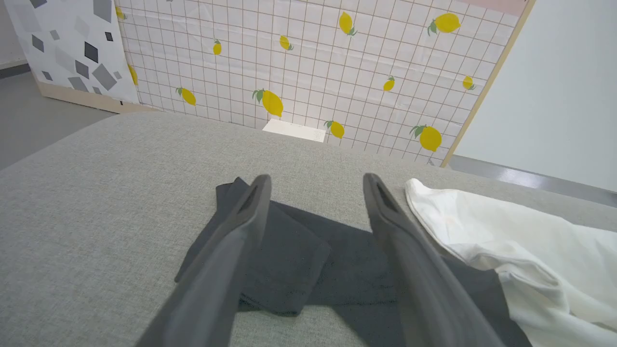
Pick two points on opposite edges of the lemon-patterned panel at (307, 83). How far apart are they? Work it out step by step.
Real span ≈ 127.3 cm
Edge pixels: (139, 83), (487, 83)
Apparent span = 487 − 139 = 348 px
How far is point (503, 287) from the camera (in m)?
0.19
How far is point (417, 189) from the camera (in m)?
0.30
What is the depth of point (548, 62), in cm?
82.1
